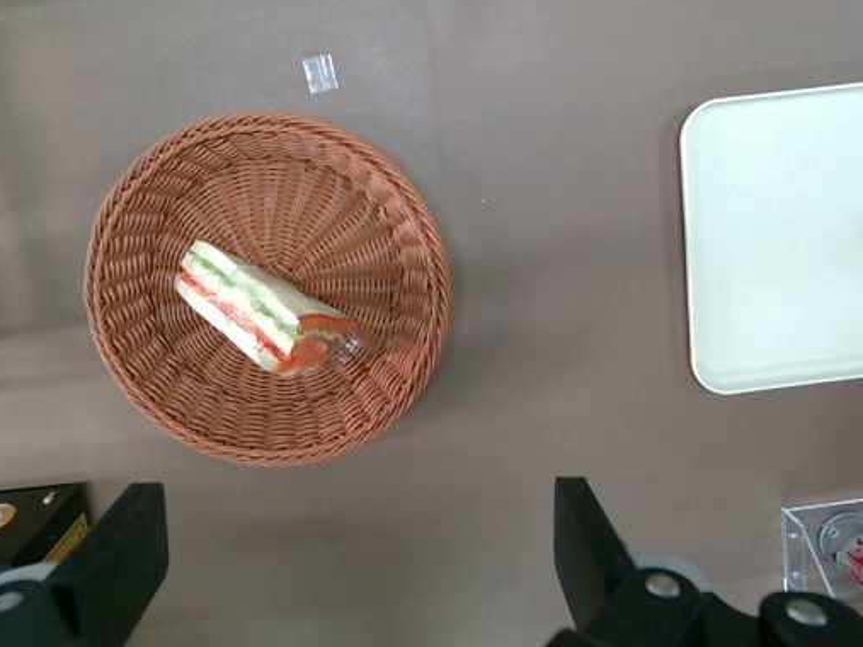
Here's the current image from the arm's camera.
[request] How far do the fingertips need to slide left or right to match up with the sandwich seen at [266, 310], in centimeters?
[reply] left 8.8
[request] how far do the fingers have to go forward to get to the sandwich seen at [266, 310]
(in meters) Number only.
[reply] 0.320
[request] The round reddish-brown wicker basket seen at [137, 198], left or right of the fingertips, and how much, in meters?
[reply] left 0.201
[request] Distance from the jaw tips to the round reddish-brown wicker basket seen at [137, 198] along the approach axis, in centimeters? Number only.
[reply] 37.6
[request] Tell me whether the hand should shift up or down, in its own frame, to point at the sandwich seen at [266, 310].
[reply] down
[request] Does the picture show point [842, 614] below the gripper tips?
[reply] yes
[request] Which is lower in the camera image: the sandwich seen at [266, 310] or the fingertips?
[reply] the fingertips
